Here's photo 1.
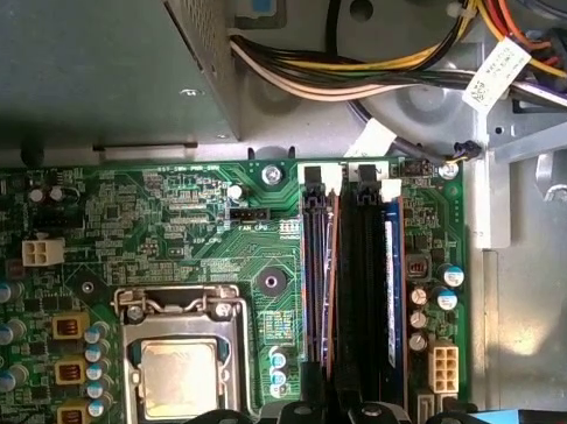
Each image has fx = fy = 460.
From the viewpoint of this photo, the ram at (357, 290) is 7 inches away.
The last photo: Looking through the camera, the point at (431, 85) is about 7 inches away.
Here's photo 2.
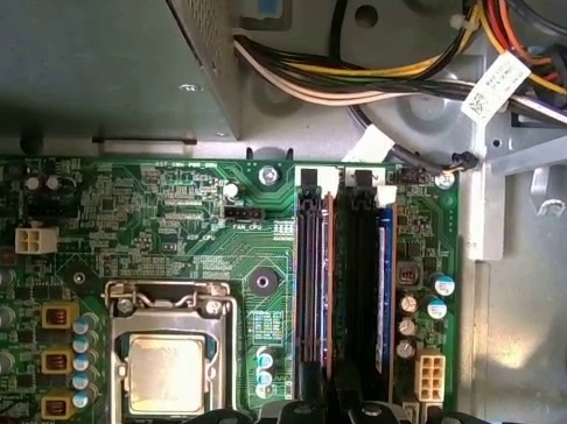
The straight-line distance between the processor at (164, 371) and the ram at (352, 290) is 3 inches.
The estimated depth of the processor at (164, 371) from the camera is 7 inches.
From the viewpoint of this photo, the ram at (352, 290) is 6 inches away.
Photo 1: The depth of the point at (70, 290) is 7 inches.
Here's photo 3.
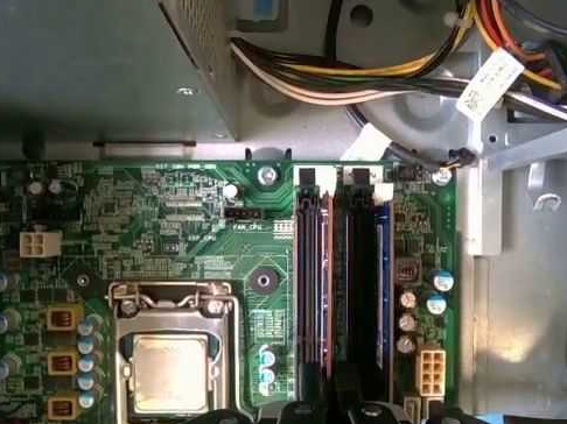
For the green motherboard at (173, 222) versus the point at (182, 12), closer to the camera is the point at (182, 12).
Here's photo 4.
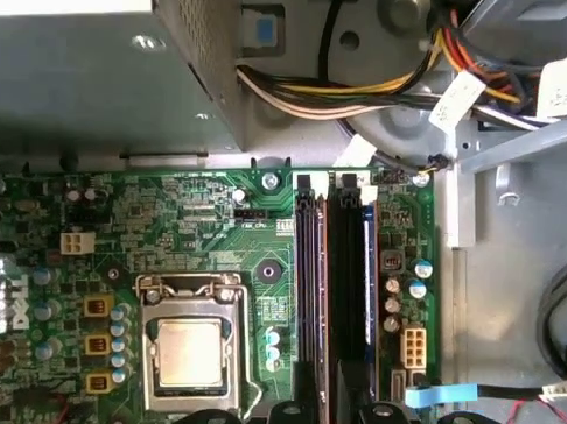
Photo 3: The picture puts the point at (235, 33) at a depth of 7 inches.
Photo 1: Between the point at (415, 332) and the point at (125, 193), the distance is 5 inches.
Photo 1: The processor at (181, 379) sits 7 inches from the camera.
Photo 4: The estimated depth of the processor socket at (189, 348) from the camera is 8 inches.
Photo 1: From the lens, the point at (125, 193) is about 7 inches away.
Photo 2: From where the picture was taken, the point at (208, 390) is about 7 inches away.
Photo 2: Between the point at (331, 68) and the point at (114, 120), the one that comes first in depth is the point at (114, 120).
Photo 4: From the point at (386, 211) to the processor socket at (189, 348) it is 4 inches.
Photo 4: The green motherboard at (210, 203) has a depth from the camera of 9 inches.
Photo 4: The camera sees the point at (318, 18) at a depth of 9 inches.
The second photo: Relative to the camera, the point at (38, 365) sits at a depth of 7 inches.
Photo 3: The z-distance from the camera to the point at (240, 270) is 7 inches.
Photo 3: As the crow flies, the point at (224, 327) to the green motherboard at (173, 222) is 2 inches.
